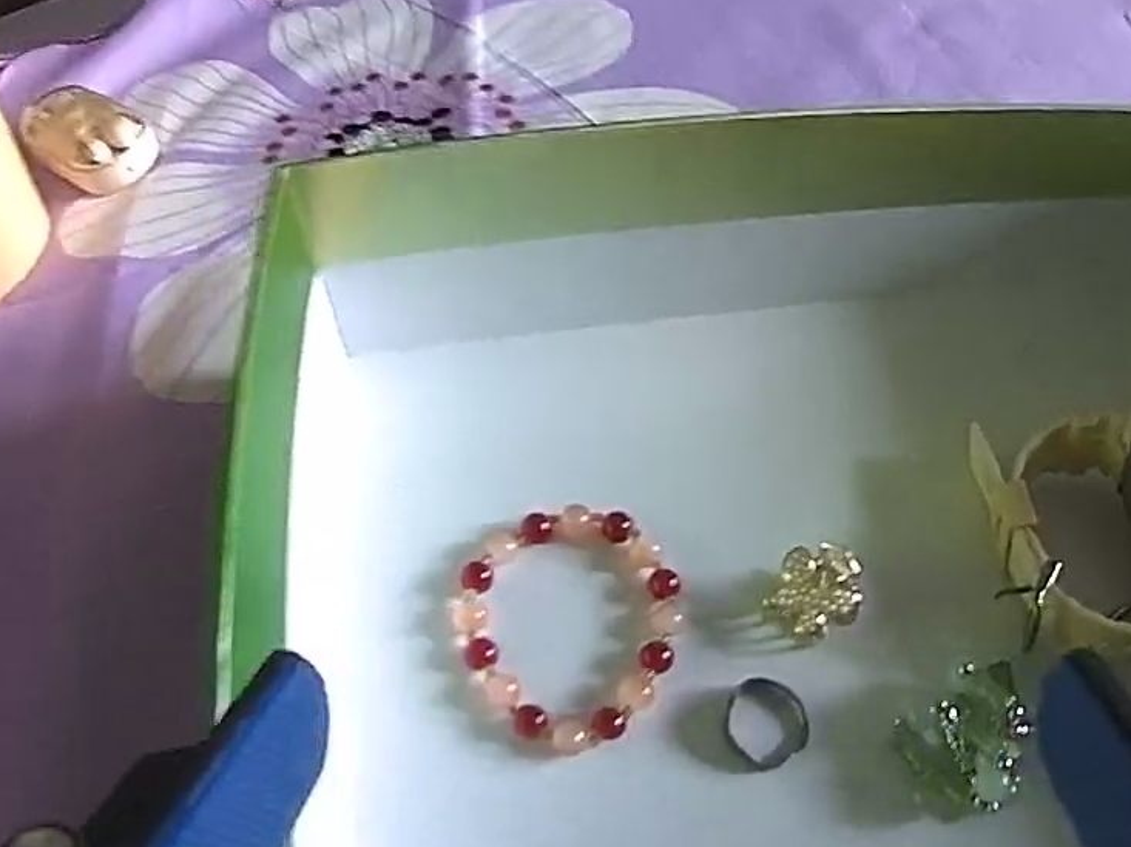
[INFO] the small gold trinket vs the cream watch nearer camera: cream watch
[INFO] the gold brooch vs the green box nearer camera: green box
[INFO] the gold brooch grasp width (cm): 2.4
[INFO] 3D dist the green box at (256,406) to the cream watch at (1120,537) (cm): 22.1
